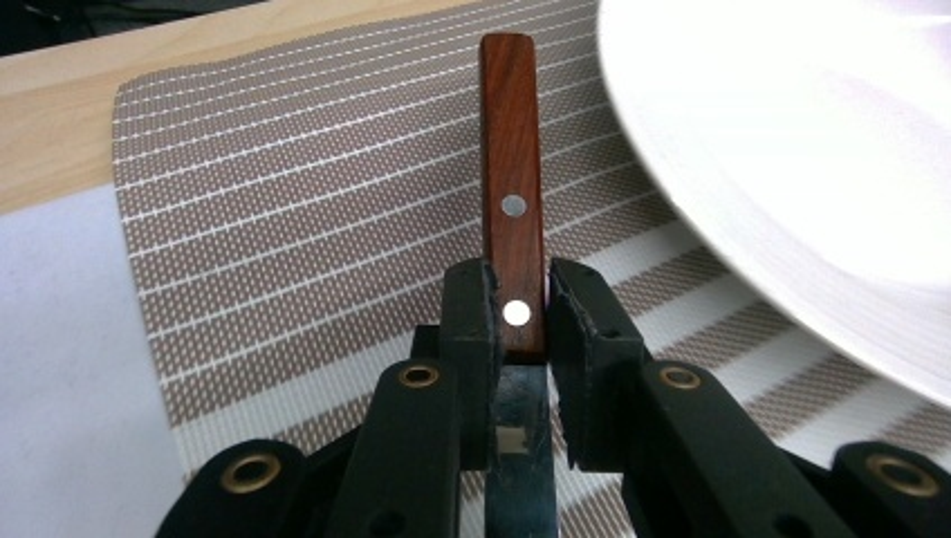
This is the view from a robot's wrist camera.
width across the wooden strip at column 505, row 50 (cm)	1.2
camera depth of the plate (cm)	18.0
